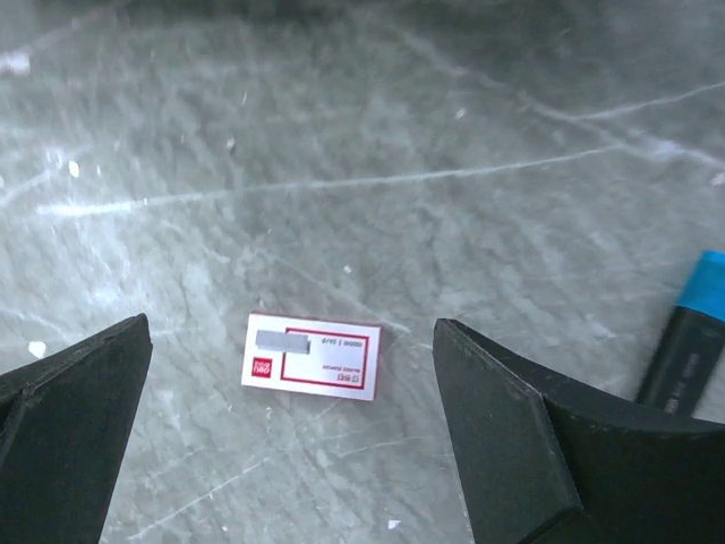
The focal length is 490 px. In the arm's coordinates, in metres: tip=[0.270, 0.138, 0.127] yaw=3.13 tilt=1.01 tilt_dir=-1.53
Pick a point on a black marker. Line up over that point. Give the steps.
Black marker: at (706, 312)
Where the gripper would land: (316, 333)
Gap right in the picture ≈ 0.191 m
Gap up in the picture ≈ 0.010 m
Picture right, in the arm's axes = (cos(yaw), sin(yaw)) = (cos(3.13), sin(3.13)) = (-1.000, 0.012)
Picture up, in the arm's axes = (-sin(yaw), cos(yaw)) = (-0.012, -1.000)
Move = gap right × picture right + gap up × picture up = 0.191 × (-1.000, 0.012) + 0.010 × (-0.012, -1.000) = (-0.191, -0.008) m
New position = tip + move = (0.270, 0.138) + (-0.191, -0.008) = (0.079, 0.130) m
Distance to move = √((-0.191)² + (-0.008)²) = 0.191 m
Lined up to begin with (within 0.02 m)? 0.191 ≥ 0.02, so no
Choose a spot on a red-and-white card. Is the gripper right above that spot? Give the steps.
Red-and-white card: at (309, 356)
Where the gripper would land: (316, 333)
Gap right in the picture ≈ -0.004 m
Gap up in the picture ≈ -0.012 m
Picture right, in the arm's axes = (cos(yaw), sin(yaw)) = (cos(3.13), sin(3.13)) = (-1.000, 0.012)
Picture up, in the arm's axes = (-sin(yaw), cos(yaw)) = (-0.012, -1.000)
Move = gap right × picture right + gap up × picture up = -0.004 × (-1.000, 0.012) + (-0.012) × (-0.012, -1.000) = (0.004, 0.012) m
New position = tip + move = (0.270, 0.138) + (0.004, 0.012) = (0.274, 0.150) m
Distance to move = √(0.004² + 0.012²) = 0.013 m
Lined up (within 0.02 m)? 0.013 < 0.02, so yes
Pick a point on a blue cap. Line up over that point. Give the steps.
Blue cap: at (719, 283)
Where the gripper would land: (316, 333)
Gap right in the picture ≈ 0.199 m
Gap up in the picture ≈ 0.024 m
Picture right, in the arm's axes = (cos(yaw), sin(yaw)) = (cos(3.13), sin(3.13)) = (-1.000, 0.012)
Picture up, in the arm's axes = (-sin(yaw), cos(yaw)) = (-0.012, -1.000)
Move = gap right × picture right + gap up × picture up = 0.199 × (-1.000, 0.012) + 0.024 × (-0.012, -1.000) = (-0.199, -0.022) m
New position = tip + move = (0.270, 0.138) + (-0.199, -0.022) = (0.071, 0.116) m
Distance to move = √((-0.199)² + (-0.022)²) = 0.200 m
Lined up to begin with (within 0.02 m)? 0.200 ≥ 0.02, so no
